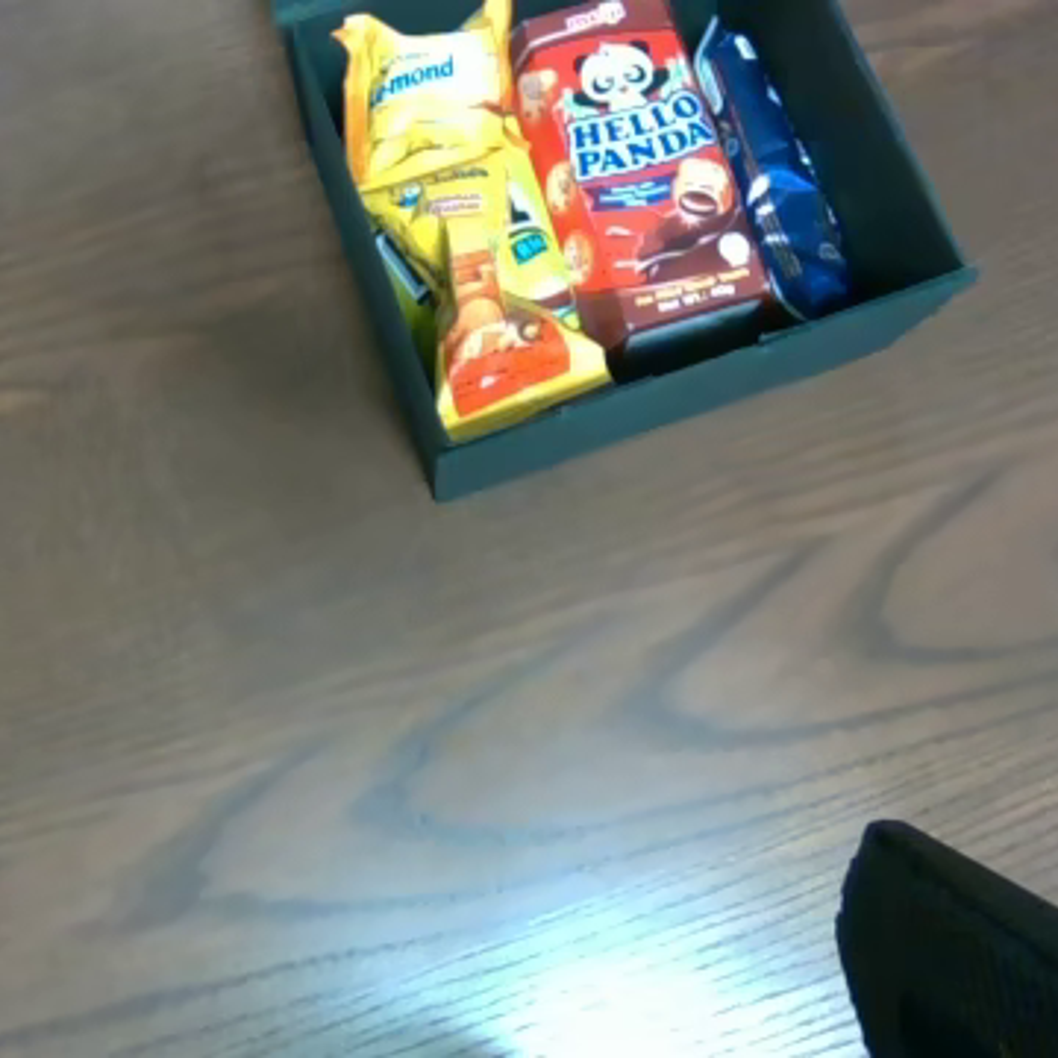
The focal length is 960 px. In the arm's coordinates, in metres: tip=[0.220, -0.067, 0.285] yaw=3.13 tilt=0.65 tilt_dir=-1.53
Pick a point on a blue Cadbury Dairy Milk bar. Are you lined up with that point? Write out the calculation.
Blue Cadbury Dairy Milk bar: pixel (789, 210)
Spot straight below the gripper: (421, 757)
Error right in the picture ~ 0.148 m
Error up in the picture ~ 0.216 m
Picture right, in the arm's axes = (cos(yaw), sin(yaw)) = (cos(3.13), sin(3.13)) = (-1.000, 0.012)
Picture up, in the arm's axes = (-sin(yaw), cos(yaw)) = (-0.012, -1.000)
Move = error right * picture right + error up * picture up = 0.148 * (-1.000, 0.012) + 0.216 * (-0.012, -1.000) = (-0.151, -0.214) m
Goal = tip + move = (0.220, -0.067) + (-0.151, -0.214) = (0.069, -0.281) m
Length of the move = sqrt((-0.151)**2 + (-0.214)**2) = 0.262 m
Lined up (within 0.02 m)? 0.262 >= 0.02, so no
